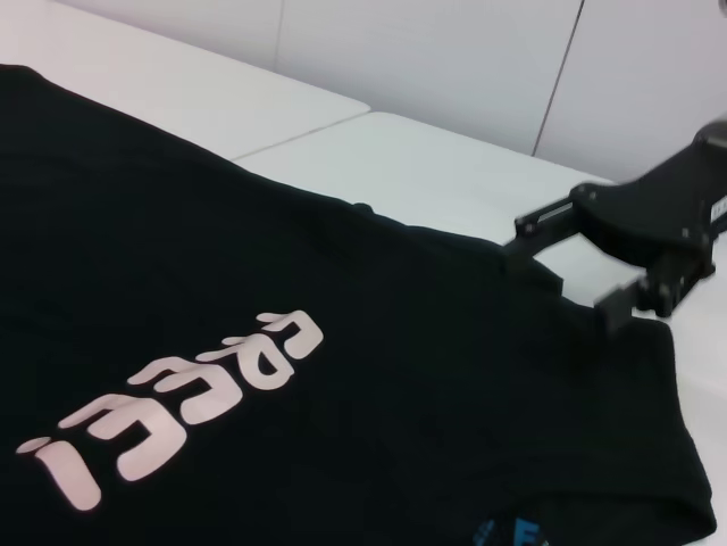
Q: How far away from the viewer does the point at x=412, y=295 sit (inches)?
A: 18 inches
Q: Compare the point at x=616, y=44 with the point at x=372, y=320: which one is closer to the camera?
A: The point at x=372, y=320
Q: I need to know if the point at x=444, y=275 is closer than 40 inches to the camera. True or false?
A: True
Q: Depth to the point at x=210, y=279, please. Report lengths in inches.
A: 17 inches
